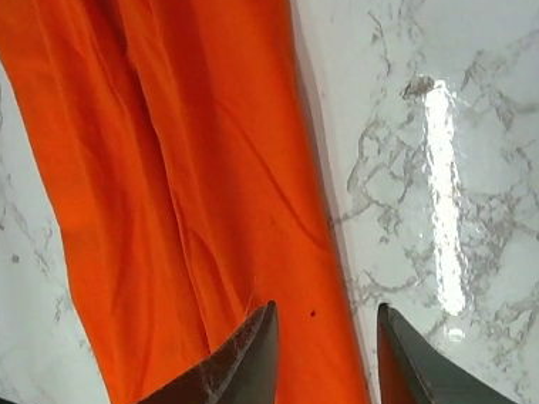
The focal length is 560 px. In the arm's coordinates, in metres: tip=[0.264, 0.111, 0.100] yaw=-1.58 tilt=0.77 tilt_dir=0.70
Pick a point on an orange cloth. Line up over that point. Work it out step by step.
Orange cloth: at (138, 22)
Going straight down, the gripper lands at: (447, 236)
Error right in the image ≈ -0.149 m
Error up in the image ≈ 0.086 m
Image right, in the arm's axes = (cos(yaw), sin(yaw)) = (cos(-1.58), sin(-1.58)) = (-0.009, -1.000)
Image up, in the arm's axes = (-sin(yaw), cos(yaw)) = (1.000, -0.009)
Move = error right · image right + error up · image up = -0.149 · (-0.009, -1.000) + 0.086 · (1.000, -0.009) = (0.087, 0.148) m
New position = tip + move = (0.264, 0.111) + (0.087, 0.148) = (0.351, 0.259) m
Distance to move = √(0.087² + 0.148²) = 0.172 m
Lined up to begin with (within 0.02 m)? 0.172 ≥ 0.02, so no
